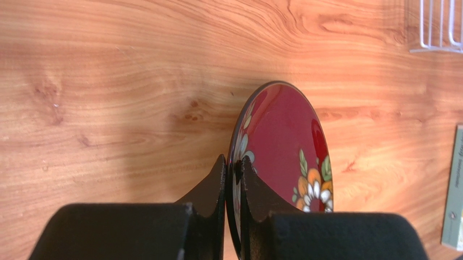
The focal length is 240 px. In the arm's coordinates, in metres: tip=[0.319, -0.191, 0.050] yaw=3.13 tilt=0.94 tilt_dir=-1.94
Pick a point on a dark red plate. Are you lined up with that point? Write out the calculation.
Dark red plate: pixel (282, 146)
Where the gripper would land if it went straight down: (209, 154)
Gap right in the picture: about 0.054 m
Gap up in the picture: about 0.007 m
Picture right, in the arm's axes = (cos(yaw), sin(yaw)) = (cos(3.13), sin(3.13)) = (-1.000, 0.012)
Picture up, in the arm's axes = (-sin(yaw), cos(yaw)) = (-0.012, -1.000)
Move = gap right * picture right + gap up * picture up = 0.054 * (-1.000, 0.012) + 0.007 * (-0.012, -1.000) = (-0.054, -0.006) m
New position = tip + move = (0.319, -0.191) + (-0.054, -0.006) = (0.265, -0.197) m
Length of the move = sqrt((-0.054)^2 + (-0.006)^2) = 0.054 m
Lined up (within 0.02 m)? 0.054 >= 0.02, so no
